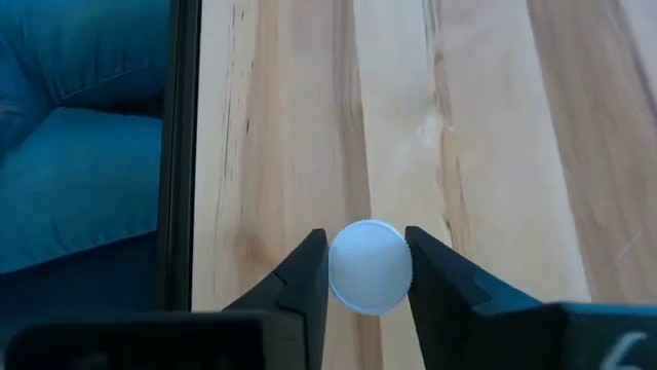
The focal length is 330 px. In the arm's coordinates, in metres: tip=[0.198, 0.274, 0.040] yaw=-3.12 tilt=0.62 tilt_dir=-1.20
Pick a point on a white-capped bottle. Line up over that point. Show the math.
White-capped bottle: pixel (371, 266)
Going straight down, the gripper lands at: (367, 242)
Error right in the image ≈ 0.004 m
Error up in the image ≈ -0.008 m
Image right, in the arm's axes = (cos(yaw), sin(yaw)) = (cos(-3.12), sin(-3.12)) = (-1.000, -0.022)
Image up, in the arm's axes = (-sin(yaw), cos(yaw)) = (0.022, -1.000)
Move = error right · image right + error up · image up = 0.004 · (-1.000, -0.022) + (-0.008) · (0.022, -1.000) = (-0.004, 0.008) m
New position = tip + move = (0.198, 0.274) + (-0.004, 0.008) = (0.194, 0.282) m
Length of the move = √((-0.004)² + 0.008²) = 0.009 m
Lined up before the move (within 0.02 m)? 0.009 < 0.02, so yes
